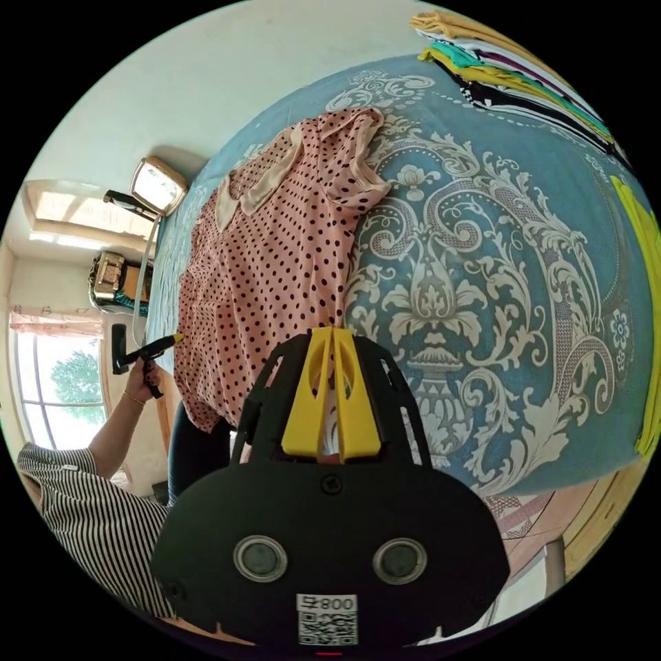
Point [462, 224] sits 148 millimetres from the camera.
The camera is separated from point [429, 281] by 166 millimetres.
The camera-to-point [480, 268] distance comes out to 140 millimetres.
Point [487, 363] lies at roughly 136 millimetres from the camera.
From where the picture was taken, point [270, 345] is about 262 millimetres away.
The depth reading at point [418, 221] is 171 millimetres.
